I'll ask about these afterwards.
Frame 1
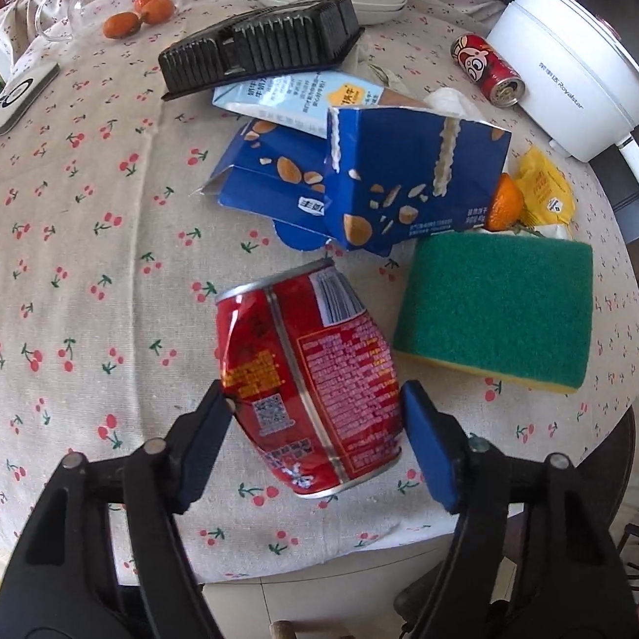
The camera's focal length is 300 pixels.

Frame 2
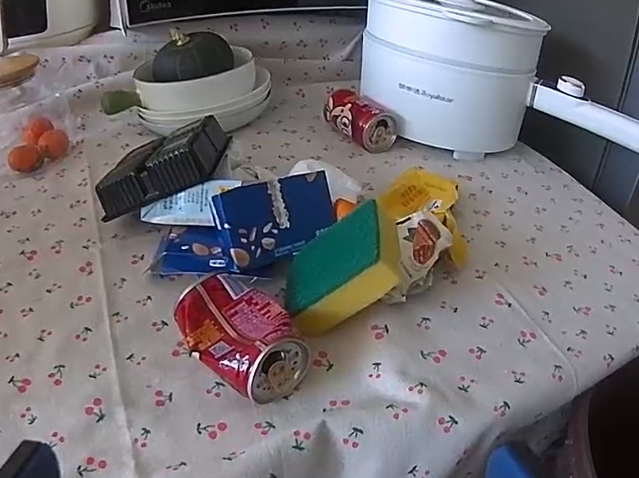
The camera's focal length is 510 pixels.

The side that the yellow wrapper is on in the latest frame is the right.
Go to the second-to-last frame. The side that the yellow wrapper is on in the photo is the right.
